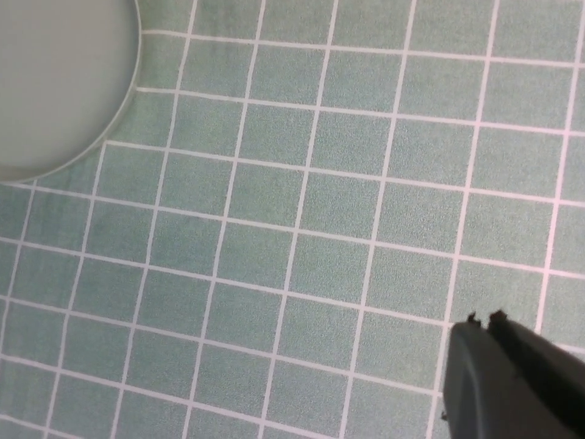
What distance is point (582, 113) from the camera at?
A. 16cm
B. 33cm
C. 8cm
B
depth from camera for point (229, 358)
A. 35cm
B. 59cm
A
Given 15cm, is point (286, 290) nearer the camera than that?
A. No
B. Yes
A
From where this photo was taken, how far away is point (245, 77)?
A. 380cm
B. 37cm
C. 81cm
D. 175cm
B
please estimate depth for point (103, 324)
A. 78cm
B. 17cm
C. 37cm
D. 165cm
C
